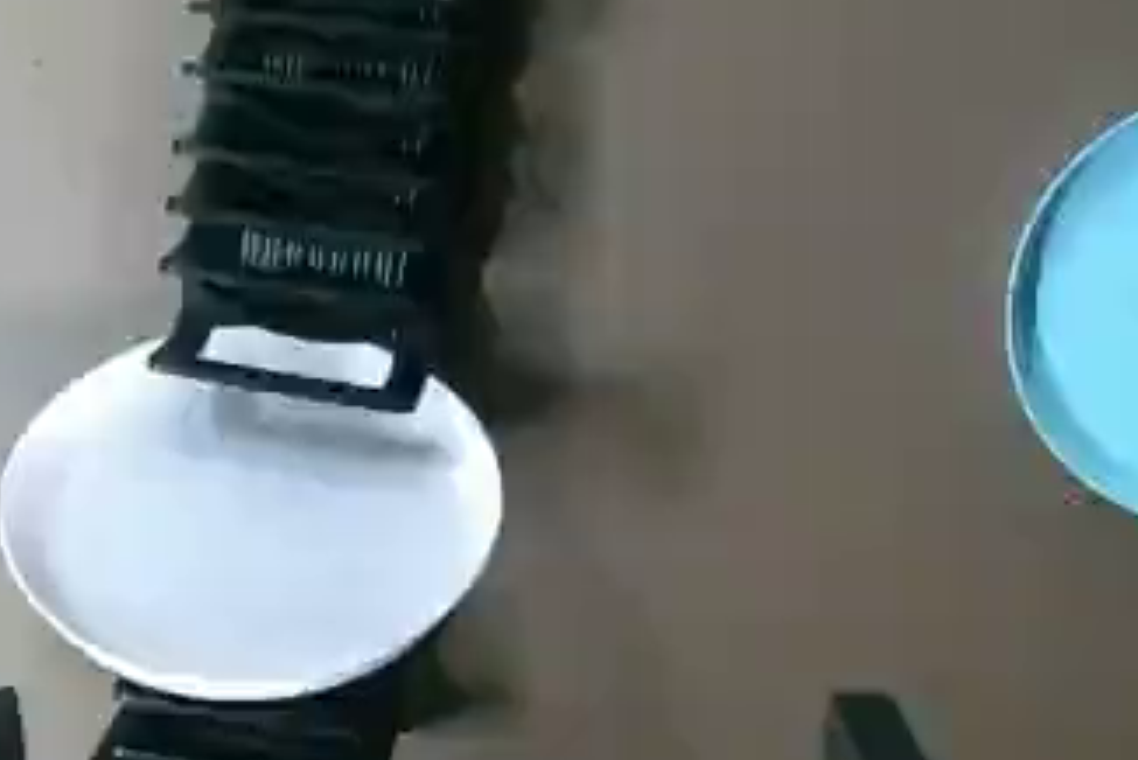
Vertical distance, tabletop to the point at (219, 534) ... 9.1 cm
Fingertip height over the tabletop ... 42.8 cm
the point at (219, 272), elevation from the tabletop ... 4.9 cm
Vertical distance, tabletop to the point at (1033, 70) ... 0.0 cm
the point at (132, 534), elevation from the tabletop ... 10.0 cm
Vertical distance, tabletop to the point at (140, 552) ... 10.6 cm
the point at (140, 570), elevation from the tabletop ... 11.4 cm
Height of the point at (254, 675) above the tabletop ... 15.6 cm
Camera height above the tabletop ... 57.4 cm
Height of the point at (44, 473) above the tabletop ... 9.4 cm
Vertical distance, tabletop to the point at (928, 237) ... 0.0 cm
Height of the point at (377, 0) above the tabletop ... 3.2 cm
